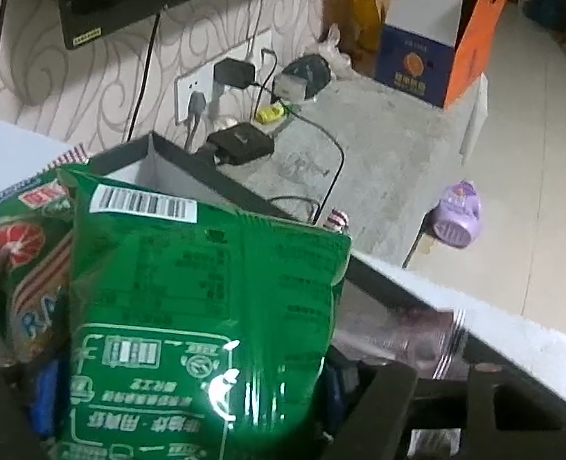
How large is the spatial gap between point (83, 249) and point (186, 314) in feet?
0.12

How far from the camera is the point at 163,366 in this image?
106 mm

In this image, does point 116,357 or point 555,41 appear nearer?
point 116,357

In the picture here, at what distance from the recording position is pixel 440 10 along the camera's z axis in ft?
3.70

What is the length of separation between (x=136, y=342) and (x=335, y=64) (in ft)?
4.14

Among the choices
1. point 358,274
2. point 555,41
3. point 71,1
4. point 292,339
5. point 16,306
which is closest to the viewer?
point 292,339

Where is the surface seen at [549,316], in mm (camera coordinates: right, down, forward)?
(845, 265, 1441)

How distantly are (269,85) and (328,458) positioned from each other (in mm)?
1160

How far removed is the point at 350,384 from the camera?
0.11 m

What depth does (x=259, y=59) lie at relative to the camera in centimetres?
105.8

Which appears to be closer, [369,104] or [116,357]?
[116,357]

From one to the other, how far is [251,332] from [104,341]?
33 millimetres

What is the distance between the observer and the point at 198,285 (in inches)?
4.76

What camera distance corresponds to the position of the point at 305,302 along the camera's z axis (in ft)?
0.42

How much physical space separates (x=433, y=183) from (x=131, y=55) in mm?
772

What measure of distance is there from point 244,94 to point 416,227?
480 millimetres

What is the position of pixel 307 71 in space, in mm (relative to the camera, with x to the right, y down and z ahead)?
(67, -375, 1192)

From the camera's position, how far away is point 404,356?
0.657ft

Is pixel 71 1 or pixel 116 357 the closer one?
pixel 116 357

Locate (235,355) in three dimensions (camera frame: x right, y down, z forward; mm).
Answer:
(-10, 28, 111)

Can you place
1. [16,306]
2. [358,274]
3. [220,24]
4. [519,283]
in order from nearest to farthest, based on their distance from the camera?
[16,306], [358,274], [220,24], [519,283]

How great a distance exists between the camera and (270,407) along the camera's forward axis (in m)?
0.11

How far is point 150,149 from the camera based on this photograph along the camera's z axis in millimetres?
290
